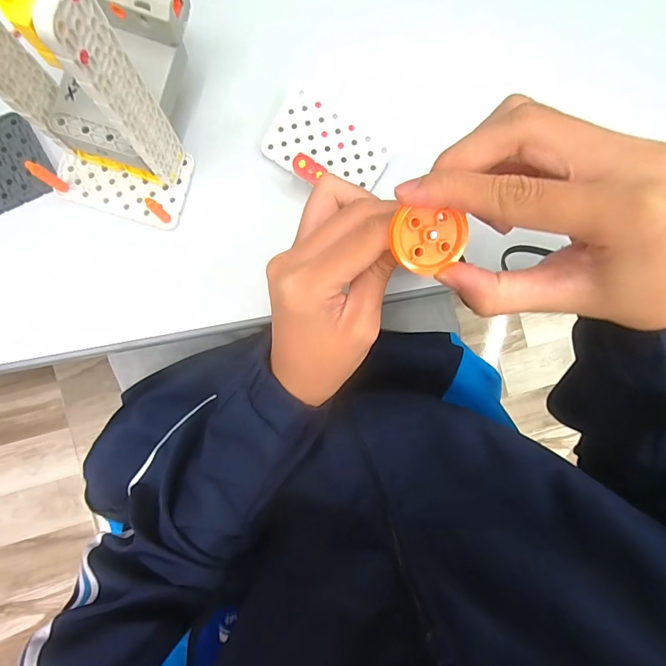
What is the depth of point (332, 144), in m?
0.25
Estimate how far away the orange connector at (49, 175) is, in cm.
22.5
